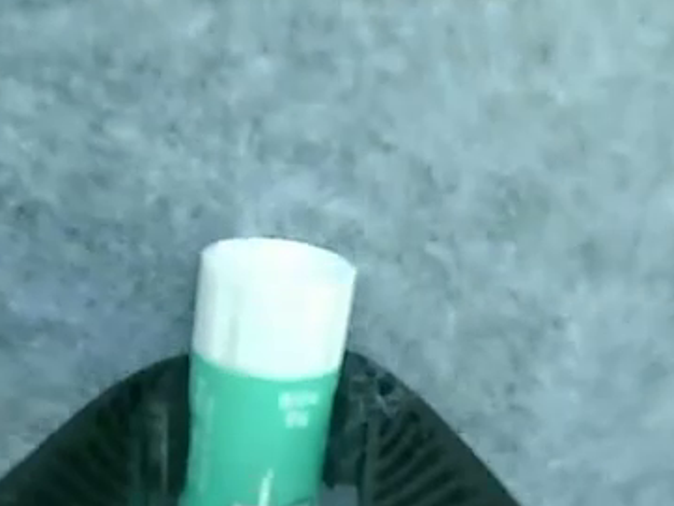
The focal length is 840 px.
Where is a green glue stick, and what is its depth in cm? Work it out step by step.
Position in the image: (262, 475)
Edge pixels: (190, 452), (321, 466)
Span in the image = sqrt((321 - 190)^2 + (466 - 452)^2) = 132 px
Actual span ≈ 1.7 cm
Distance from the camera = focal length * actual span / span in the image = 840 * 1.7 / 132 = 10.8 cm
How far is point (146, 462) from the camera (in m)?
0.104
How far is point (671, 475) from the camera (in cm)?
12.4
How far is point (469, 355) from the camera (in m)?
0.119
